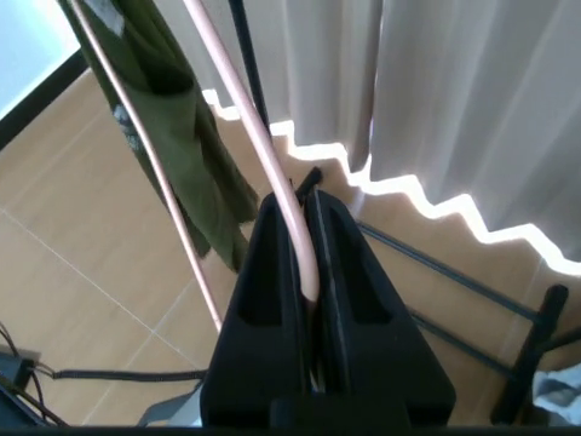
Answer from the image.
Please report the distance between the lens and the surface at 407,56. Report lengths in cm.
~80.1 cm.
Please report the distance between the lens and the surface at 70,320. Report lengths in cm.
~119.5 cm.
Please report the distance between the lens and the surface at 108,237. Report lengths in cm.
~129.7 cm.
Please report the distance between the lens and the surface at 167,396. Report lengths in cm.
~106.5 cm.
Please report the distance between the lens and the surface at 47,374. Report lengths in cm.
~113.3 cm.
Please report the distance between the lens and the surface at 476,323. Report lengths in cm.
~105.4 cm.
